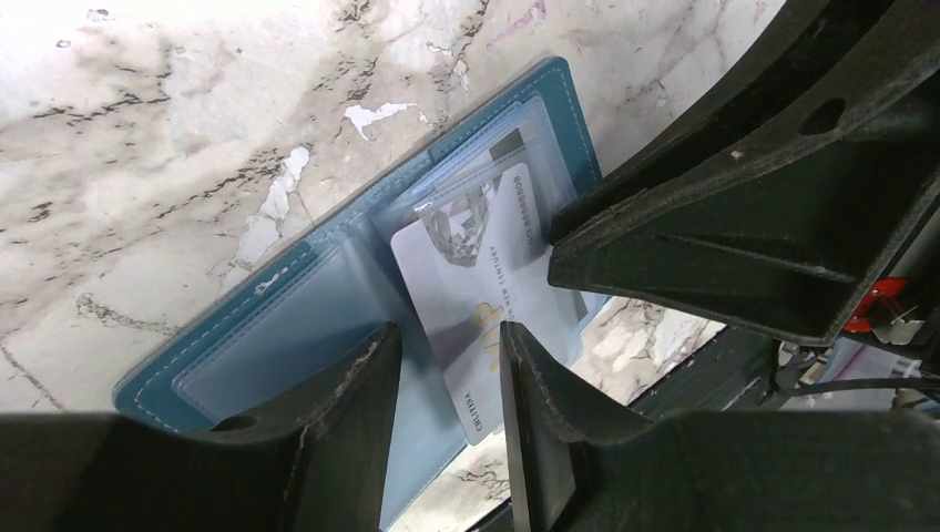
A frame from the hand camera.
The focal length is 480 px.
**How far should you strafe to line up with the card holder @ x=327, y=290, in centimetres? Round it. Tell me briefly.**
3 cm left or so.

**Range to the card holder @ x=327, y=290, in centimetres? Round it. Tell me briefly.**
Estimated at 14 cm.

